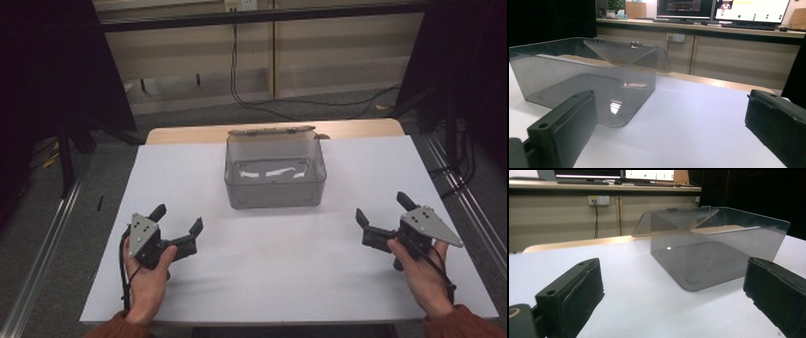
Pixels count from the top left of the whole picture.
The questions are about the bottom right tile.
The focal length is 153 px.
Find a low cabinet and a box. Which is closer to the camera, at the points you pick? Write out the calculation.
Low cabinet: at (561, 219), depth ≈ 124.9 cm
Box: at (715, 254), depth ≈ 23.0 cm
Compare the depths: 23.0 < 124.9
Answer: box
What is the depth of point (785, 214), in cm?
112.3
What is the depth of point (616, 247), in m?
0.37
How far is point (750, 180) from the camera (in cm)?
131.4
